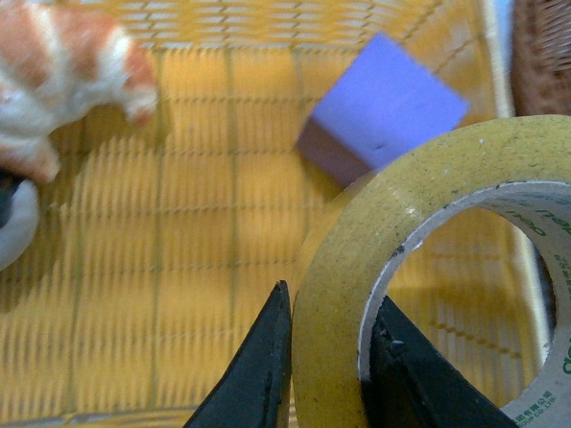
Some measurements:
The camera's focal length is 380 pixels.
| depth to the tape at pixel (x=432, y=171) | 3 in. |
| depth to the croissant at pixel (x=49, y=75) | 7 in. |
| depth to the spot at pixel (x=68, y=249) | 9 in. |
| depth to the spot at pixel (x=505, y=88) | 8 in. |
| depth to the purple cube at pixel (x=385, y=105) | 7 in. |
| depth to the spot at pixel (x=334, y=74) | 10 in. |
